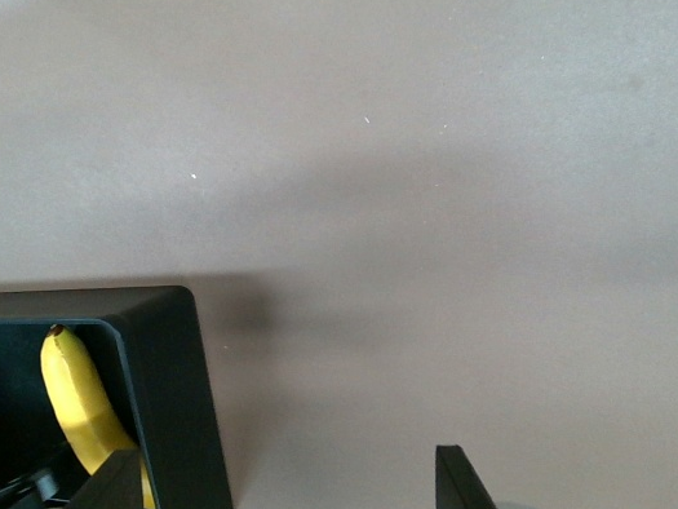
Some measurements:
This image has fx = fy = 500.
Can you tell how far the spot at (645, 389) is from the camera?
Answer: Around 323 mm.
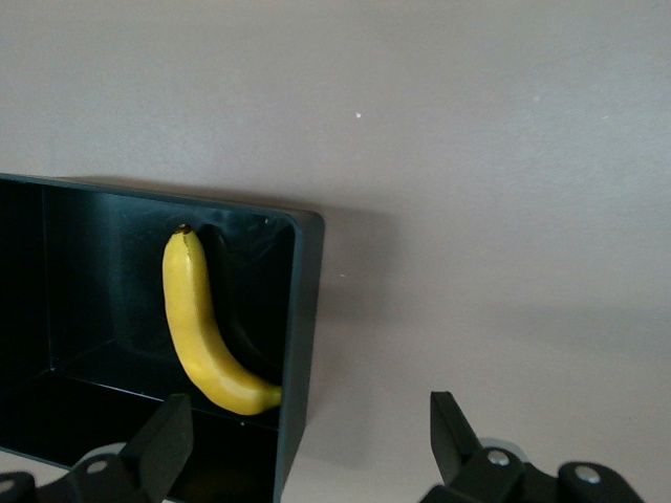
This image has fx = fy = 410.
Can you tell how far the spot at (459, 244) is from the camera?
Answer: Around 329 mm.
